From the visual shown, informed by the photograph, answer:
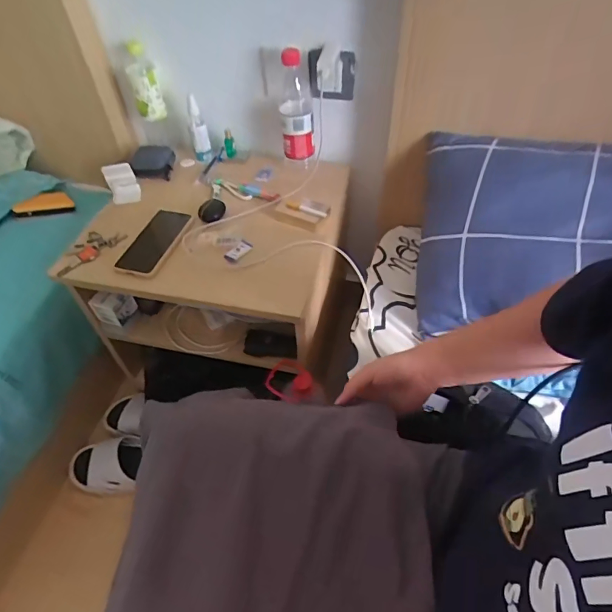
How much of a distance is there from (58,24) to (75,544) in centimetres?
100.6

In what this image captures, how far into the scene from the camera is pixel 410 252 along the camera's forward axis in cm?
86.7

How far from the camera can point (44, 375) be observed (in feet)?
2.85

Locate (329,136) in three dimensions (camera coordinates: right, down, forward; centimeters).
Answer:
(5.2, -36.8, 95.4)

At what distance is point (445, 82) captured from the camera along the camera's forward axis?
27.82 inches

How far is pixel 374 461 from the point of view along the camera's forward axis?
0.44 metres

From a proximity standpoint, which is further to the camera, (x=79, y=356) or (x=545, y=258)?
(x=79, y=356)

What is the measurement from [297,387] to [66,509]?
1.888 feet

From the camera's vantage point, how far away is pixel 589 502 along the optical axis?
209 mm

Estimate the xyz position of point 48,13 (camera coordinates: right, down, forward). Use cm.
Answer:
(-46.6, -53.1, 79.6)

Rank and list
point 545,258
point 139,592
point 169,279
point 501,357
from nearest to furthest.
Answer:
point 139,592 < point 501,357 < point 545,258 < point 169,279

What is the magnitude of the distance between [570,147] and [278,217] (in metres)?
0.49

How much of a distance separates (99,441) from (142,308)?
368 millimetres

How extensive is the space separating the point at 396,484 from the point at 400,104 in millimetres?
671

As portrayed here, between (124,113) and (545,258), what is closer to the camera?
(545,258)

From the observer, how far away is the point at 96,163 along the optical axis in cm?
107.2

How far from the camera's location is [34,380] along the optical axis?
0.84 m

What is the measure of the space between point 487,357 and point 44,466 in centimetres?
91.8

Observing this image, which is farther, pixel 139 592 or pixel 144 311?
pixel 144 311

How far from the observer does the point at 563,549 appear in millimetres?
218

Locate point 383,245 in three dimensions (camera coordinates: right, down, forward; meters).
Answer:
(0.157, -0.123, 0.890)

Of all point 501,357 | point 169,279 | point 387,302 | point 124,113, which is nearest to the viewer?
point 501,357

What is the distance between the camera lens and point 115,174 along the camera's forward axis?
0.84m
